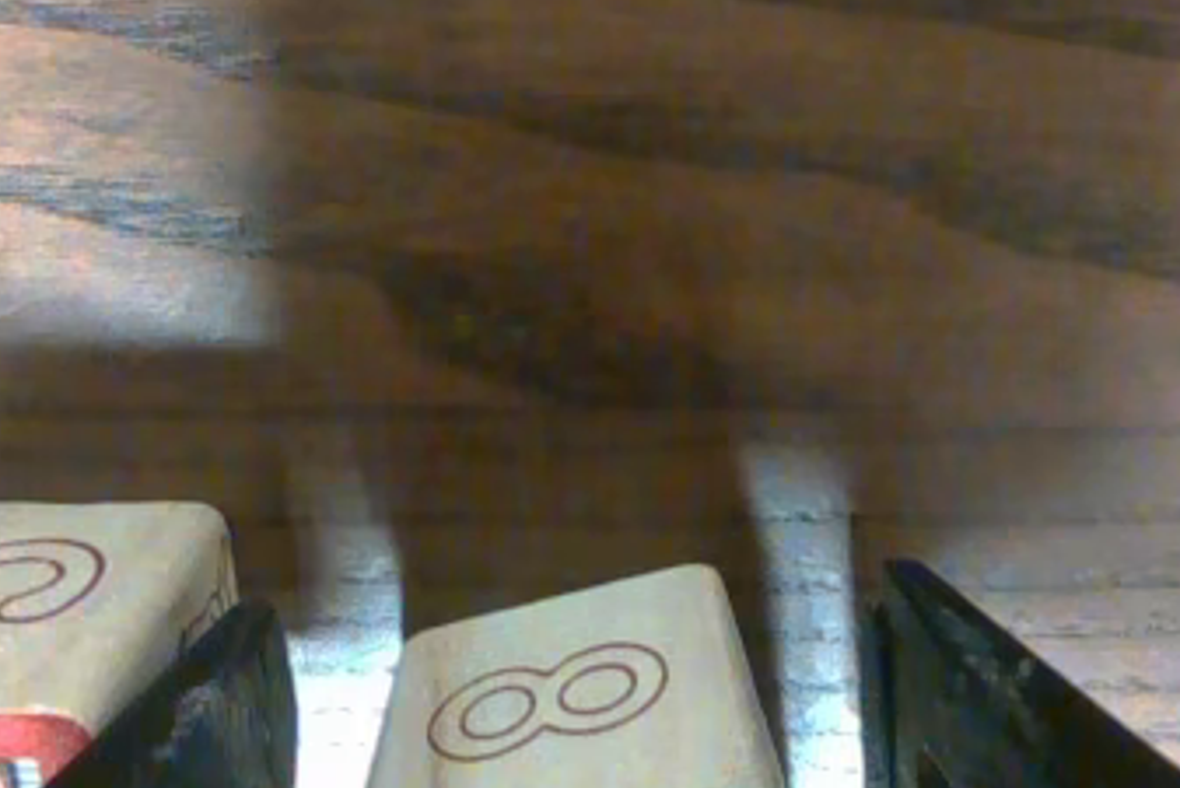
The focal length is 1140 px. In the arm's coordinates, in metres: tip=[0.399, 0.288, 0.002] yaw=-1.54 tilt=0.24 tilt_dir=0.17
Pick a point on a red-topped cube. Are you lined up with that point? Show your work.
Red-topped cube: at (561, 747)
Where the gripper would land: (546, 685)
Offset right in the image ~ 0.001 m
Offset up in the image ~ 0.004 m
Image right, in the arm's axes = (cos(yaw), sin(yaw)) = (cos(-1.54), sin(-1.54)) = (0.031, -1.000)
Image up, in the arm's axes = (-sin(yaw), cos(yaw)) = (1.000, 0.031)
Move = offset right * image right + offset up * image up = 0.001 * (0.031, -1.000) + 0.004 * (1.000, 0.031) = (0.004, -0.001) m
Target = tip + move = (0.399, 0.288) + (0.004, -0.001) = (0.403, 0.287) m
Distance to move = sqrt(0.004**2 + (-0.001)**2) = 0.004 m
Lined up (within 0.02 m)? 0.004 < 0.02, so yes
